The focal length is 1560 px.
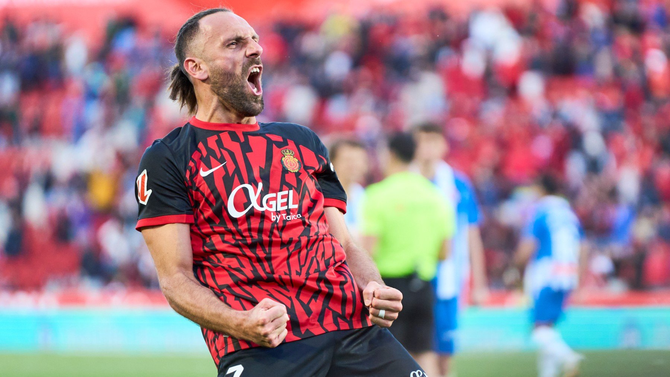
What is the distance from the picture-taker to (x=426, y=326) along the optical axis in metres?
11.3

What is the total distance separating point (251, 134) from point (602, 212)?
16371 millimetres

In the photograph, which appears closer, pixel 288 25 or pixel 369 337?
pixel 369 337

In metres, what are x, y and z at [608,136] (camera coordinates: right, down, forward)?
(4.04, -0.77, 23.02)

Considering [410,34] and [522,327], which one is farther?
[410,34]

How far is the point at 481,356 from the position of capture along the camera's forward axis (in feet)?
58.5

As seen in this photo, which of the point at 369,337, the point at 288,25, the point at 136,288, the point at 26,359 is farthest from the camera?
the point at 288,25

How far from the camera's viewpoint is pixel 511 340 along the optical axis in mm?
18297

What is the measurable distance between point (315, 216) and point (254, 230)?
0.42 metres

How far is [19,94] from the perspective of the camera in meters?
32.8

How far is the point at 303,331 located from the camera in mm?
4949

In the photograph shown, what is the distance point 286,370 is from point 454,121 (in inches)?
815

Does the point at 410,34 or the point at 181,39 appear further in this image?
the point at 410,34

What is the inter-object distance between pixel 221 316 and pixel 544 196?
10647 millimetres

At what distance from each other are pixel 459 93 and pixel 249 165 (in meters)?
21.4

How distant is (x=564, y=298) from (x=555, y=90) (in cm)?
1097

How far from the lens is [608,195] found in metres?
21.6

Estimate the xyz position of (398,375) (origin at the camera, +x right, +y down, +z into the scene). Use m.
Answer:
(0.21, 0.62, 5.11)

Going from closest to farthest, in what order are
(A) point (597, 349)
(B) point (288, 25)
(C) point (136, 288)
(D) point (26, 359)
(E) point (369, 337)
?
(E) point (369, 337)
(A) point (597, 349)
(D) point (26, 359)
(C) point (136, 288)
(B) point (288, 25)

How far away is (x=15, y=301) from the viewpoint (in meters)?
24.7

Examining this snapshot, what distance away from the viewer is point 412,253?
36.4ft

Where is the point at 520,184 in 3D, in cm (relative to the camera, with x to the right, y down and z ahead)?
(268, -6, 2250)

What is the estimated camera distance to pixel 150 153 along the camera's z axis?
5.12m
